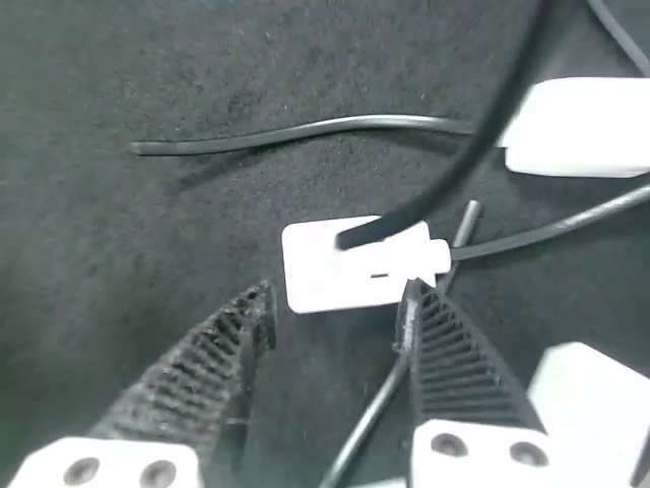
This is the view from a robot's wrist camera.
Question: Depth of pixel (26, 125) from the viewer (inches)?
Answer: 6.6 inches

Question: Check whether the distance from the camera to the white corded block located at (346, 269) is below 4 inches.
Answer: no

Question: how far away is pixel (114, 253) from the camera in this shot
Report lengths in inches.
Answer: 6.3 inches

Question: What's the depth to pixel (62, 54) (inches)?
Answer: 6.6 inches

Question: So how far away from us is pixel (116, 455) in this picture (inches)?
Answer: 2.8 inches

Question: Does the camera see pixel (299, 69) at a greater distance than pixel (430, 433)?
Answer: yes

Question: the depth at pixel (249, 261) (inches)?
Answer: 6.3 inches

